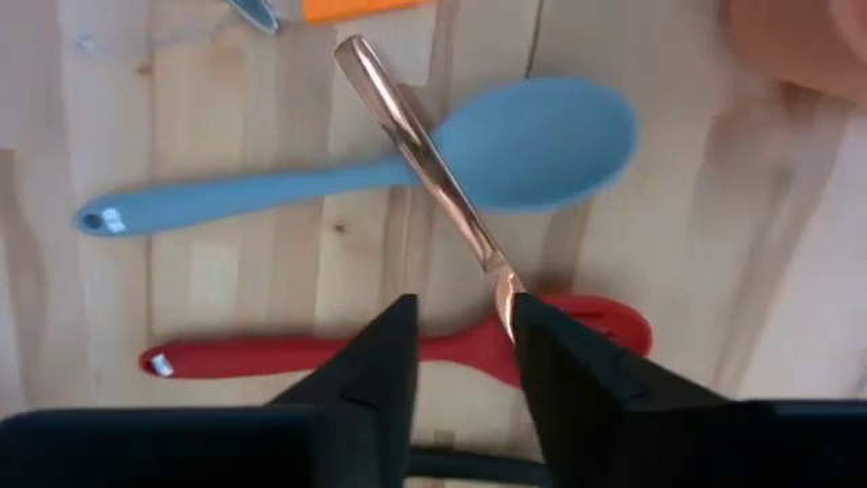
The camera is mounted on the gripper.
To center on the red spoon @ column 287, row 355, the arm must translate left.
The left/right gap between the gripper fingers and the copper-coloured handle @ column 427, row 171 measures 13 mm to the left.
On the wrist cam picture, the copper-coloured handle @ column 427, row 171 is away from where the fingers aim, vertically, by 15 mm up.
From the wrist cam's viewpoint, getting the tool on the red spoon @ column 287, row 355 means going down.
